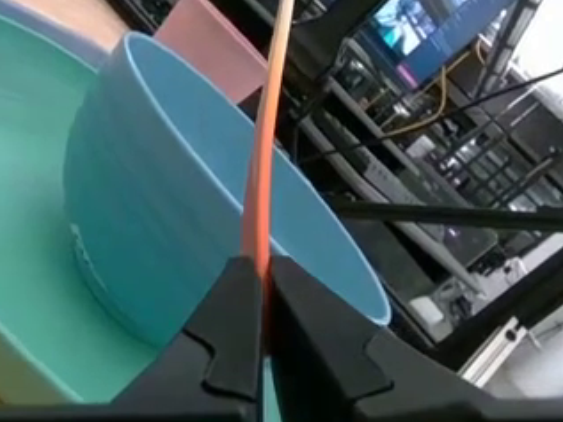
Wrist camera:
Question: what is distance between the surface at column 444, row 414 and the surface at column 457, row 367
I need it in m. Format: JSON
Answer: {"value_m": 0.639}

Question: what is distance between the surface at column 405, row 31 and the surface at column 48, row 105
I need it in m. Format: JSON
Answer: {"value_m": 1.395}

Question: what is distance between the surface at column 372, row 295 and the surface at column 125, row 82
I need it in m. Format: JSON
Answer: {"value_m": 0.143}

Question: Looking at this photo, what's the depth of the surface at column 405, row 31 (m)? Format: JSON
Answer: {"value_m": 1.542}

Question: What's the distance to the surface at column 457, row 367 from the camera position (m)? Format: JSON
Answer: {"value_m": 0.642}

